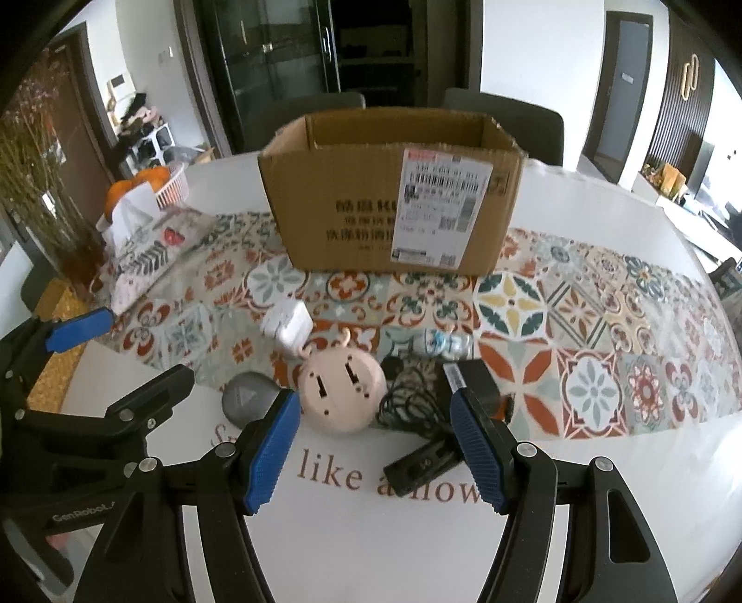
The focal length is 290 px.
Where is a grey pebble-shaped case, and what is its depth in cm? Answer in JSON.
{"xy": [245, 399], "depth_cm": 22.0}
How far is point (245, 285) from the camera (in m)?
0.331
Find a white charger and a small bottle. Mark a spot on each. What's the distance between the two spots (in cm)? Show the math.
White charger: at (288, 324), depth ~ 24.0 cm
Small bottle: at (440, 345), depth ~ 24.5 cm
Gap across the image ~ 13.4 cm
Depth gap = 24.5 - 24.0 = 0.5 cm
Straight-line distance = sqrt(gap across the image**2 + depth gap**2) = sqrt(13.4**2 + 0.5**2) = 13.4 cm
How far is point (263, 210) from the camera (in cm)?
43.2
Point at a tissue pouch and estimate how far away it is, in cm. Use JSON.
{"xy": [149, 250], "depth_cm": 32.5}
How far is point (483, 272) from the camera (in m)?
0.302
